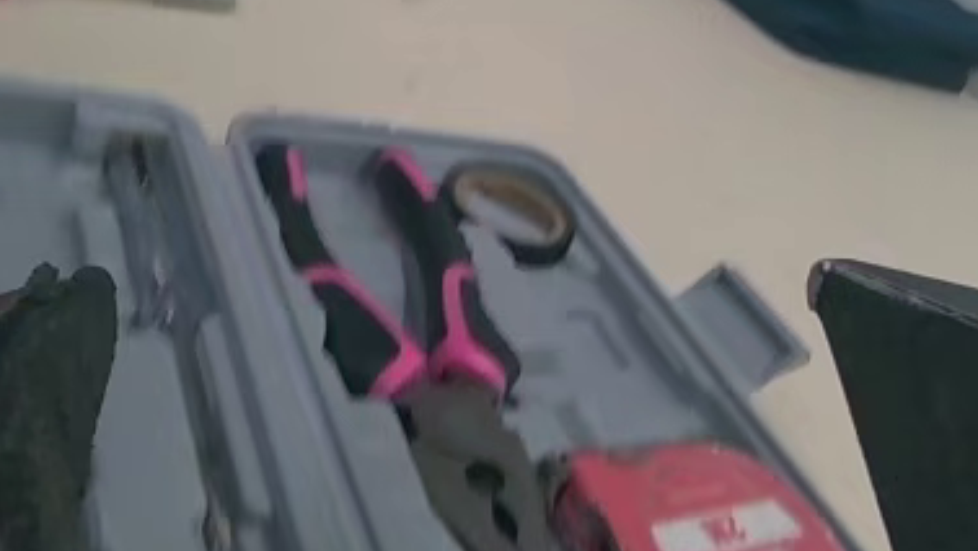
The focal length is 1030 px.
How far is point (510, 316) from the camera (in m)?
0.278
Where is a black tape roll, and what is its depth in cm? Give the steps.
Position in the image: (490, 192)
Endpoints: (458, 164), (568, 250)
Size in the image = √((568 - 458)² + (250 - 164)²) = 140 px
True size ≈ 4.6 cm
Depth = focal length × true size / size in the image = 1030 × 4.6 / 140 = 33.8 cm
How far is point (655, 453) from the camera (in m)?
0.234
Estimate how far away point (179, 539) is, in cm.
18.1
